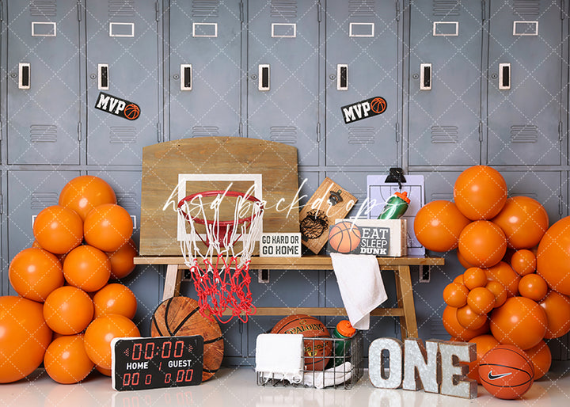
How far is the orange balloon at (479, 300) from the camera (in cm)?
244.3
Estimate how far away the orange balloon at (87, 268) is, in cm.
260.4
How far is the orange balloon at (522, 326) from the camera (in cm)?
247.5
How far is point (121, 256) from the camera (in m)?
2.861
